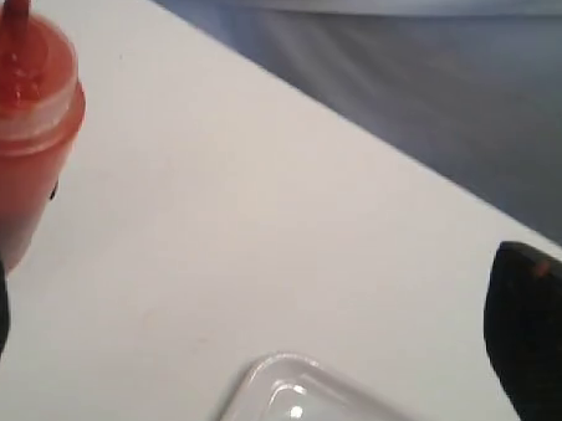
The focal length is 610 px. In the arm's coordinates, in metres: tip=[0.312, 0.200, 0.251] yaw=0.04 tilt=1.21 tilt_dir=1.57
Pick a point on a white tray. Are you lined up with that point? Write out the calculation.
White tray: pixel (296, 416)
Going straight down, the gripper lands: below the image
Error right in the image ≈ 0.075 m
Error up in the image ≈ 0.111 m
Image right, in the arm's axes = (cos(yaw), sin(yaw)) = (cos(0.04), sin(0.04)) = (0.999, 0.040)
Image up, in the arm's axes = (-sin(yaw), cos(yaw)) = (-0.040, 0.999)
Move = error right × image right + error up × image up = 0.075 × (0.999, 0.040) + 0.111 × (-0.040, 0.999) = (0.070, 0.114) m
Goal = tip + move = (0.312, 0.200) + (0.070, 0.114) = (0.382, 0.314) m
Length of the move = √(0.070² + 0.114²) = 0.134 m
Lined up (within 0.02 m)? 0.134 ≥ 0.02, so no
